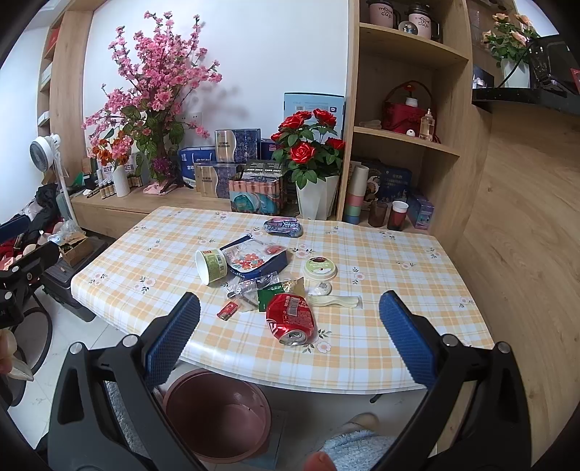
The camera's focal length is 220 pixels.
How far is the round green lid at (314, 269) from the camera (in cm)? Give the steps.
True size ~ 8.6 cm
Endpoints: (303, 269), (336, 269)
Size in the image = 336 - 303 = 33 px
Depth = focal length * true size / size in the image = 220 * 8.6 / 33 = 57.3 cm
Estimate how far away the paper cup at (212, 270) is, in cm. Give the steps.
True size ~ 7.4 cm
Endpoints: (207, 250), (215, 281)
Size in the image = sqrt((215 - 207)**2 + (281 - 250)**2) = 32 px
Depth = focal length * true size / size in the image = 220 * 7.4 / 32 = 50.9 cm
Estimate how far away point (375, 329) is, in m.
0.420
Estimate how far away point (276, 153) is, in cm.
74.1
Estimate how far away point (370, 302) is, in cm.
48.8
